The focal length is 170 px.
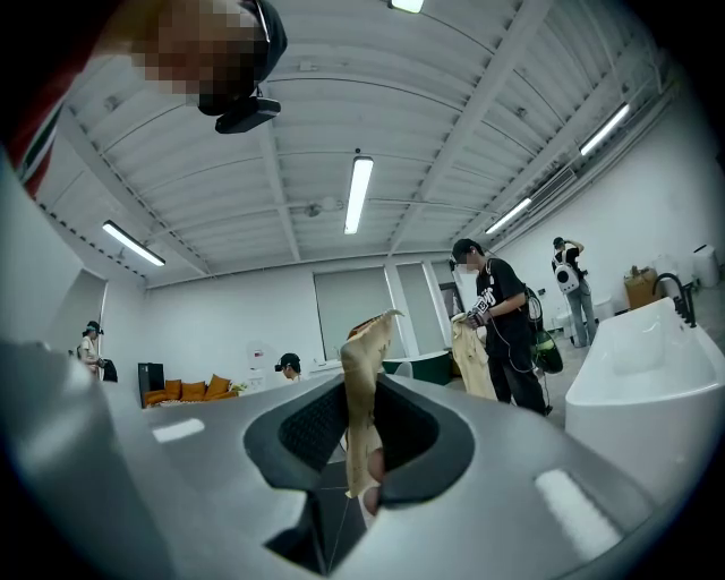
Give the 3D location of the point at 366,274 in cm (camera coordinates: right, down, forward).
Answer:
(6.7, -29.7, 342.4)

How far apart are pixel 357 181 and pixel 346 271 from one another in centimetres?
200.6

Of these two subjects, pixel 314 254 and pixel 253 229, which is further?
pixel 314 254

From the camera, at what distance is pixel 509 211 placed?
2.28m

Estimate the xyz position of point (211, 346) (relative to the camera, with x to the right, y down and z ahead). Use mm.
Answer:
(-2615, 978, 2279)

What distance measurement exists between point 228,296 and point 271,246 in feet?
4.03

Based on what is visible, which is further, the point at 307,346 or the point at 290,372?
the point at 307,346

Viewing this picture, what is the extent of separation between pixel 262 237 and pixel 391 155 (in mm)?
2130

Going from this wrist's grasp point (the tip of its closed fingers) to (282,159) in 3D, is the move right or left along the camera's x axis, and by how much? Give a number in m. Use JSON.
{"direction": "left", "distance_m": 0.775}

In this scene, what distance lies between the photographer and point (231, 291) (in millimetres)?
2655

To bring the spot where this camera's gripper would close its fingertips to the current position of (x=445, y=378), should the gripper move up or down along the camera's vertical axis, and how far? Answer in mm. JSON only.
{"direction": "down", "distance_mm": 1365}

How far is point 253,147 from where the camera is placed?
111.6 cm

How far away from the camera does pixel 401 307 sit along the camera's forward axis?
3.25 m

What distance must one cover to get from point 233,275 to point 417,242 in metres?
3.76

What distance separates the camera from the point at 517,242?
122.75 inches

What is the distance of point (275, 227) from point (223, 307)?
1754 mm

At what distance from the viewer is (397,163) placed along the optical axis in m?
1.65

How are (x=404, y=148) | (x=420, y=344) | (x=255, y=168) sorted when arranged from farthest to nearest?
1. (x=420, y=344)
2. (x=404, y=148)
3. (x=255, y=168)

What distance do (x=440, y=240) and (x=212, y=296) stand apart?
4824 millimetres

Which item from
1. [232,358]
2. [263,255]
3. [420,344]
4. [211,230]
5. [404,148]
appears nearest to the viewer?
[404,148]

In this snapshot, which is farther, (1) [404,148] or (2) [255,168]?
(1) [404,148]

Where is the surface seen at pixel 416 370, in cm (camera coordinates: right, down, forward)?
(75.5, 116.2, 223.0)

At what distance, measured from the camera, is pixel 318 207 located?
5.570 ft

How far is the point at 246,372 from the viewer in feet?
7.56

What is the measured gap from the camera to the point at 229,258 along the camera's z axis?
2595 millimetres

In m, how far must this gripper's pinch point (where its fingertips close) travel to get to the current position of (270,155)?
1.74

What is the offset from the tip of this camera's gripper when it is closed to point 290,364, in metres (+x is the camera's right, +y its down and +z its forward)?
(-0.723, 0.701, 1.453)
